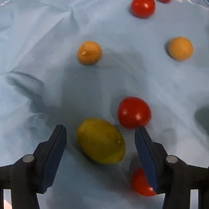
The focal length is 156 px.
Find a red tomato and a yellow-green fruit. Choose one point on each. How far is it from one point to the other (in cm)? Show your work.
Red tomato: pixel (134, 112), depth: about 12.4 cm
Yellow-green fruit: pixel (101, 144), depth: about 11.0 cm
Difference in the image plane: about 3.5 cm
Depth difference = 12.4 - 11.0 = 1.4 cm
Total distance = sqrt(difference in the image plane^2 + depth difference^2) = sqrt(3.5^2 + 1.4^2) = 3.8 cm
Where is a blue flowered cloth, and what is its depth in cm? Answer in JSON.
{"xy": [27, 51], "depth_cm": 16.4}
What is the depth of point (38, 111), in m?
0.13
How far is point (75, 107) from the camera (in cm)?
15.7
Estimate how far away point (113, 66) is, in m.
0.17
